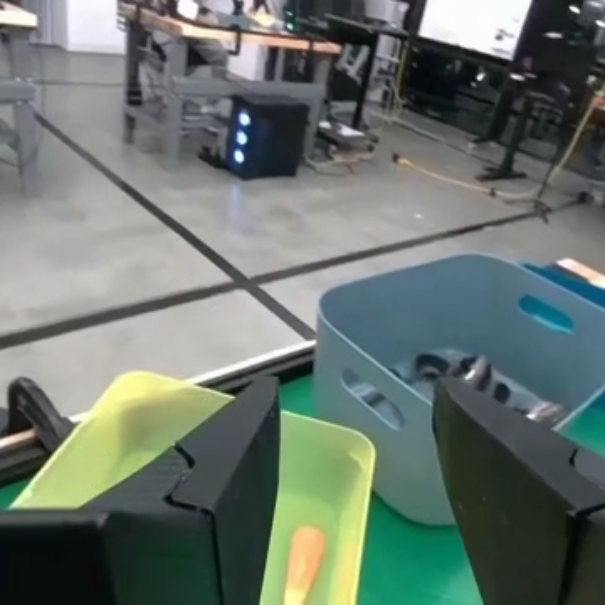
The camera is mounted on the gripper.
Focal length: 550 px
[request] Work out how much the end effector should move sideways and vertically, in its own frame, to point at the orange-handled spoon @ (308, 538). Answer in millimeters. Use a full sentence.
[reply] To center the orange-handled spoon @ (308, 538) on the tool axis, the gripper moves 11 mm to the left and 214 mm down.
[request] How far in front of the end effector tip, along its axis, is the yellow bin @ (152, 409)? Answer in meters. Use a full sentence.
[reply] Along the tool axis, the yellow bin @ (152, 409) sits beyond the tool tip by 0.249 m.
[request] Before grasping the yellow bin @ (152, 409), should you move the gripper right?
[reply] Nope.
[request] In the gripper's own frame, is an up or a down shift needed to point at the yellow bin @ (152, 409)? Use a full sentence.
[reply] In gripper coordinates, pointing straight at the yellow bin @ (152, 409) requires the gripper to move down.
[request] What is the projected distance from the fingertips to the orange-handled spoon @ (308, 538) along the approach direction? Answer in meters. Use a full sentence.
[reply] The approach depth from the fingertips to the orange-handled spoon @ (308, 538) is about 0.193 m.
